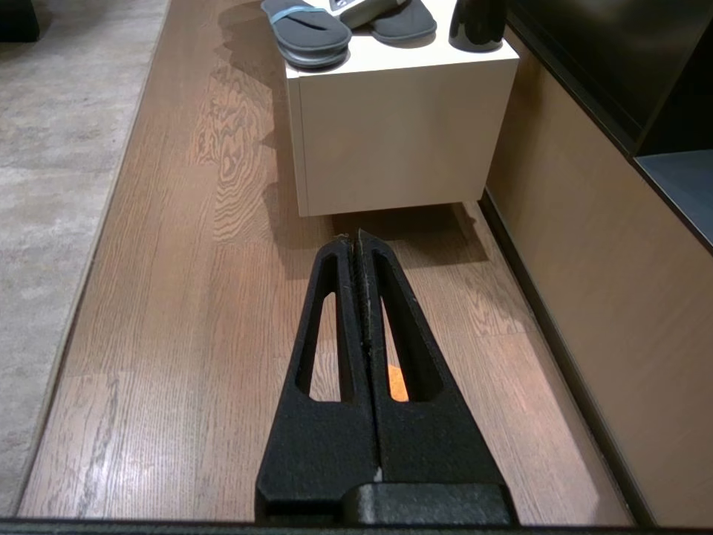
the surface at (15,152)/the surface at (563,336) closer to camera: surface at (563,336)
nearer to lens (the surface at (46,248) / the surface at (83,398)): surface at (83,398)
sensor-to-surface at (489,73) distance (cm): 84.0
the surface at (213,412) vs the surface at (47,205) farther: surface at (47,205)
